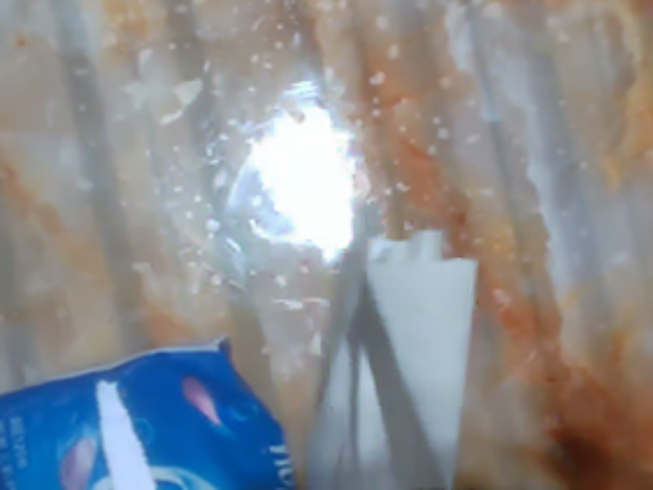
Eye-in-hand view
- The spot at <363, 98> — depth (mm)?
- Close to 426 mm.
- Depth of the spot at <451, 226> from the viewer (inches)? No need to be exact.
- It's roughly 17 in from the lens.
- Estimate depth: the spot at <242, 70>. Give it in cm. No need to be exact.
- Approximately 42 cm.
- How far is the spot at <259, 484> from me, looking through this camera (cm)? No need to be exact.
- Looks like 37 cm.
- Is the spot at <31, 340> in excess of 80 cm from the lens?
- No.
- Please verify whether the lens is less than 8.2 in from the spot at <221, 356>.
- No.
